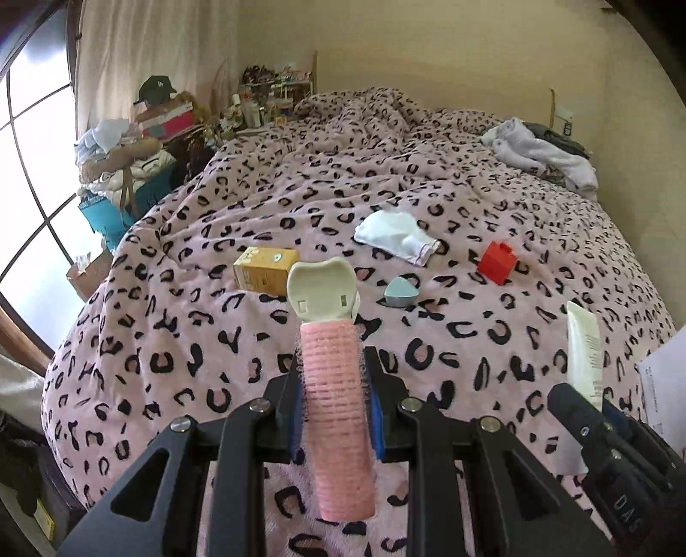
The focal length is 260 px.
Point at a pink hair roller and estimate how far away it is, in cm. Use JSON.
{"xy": [337, 411], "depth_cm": 8.6}
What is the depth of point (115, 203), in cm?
67.0
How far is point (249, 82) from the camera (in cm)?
137.3
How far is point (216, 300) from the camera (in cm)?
33.9
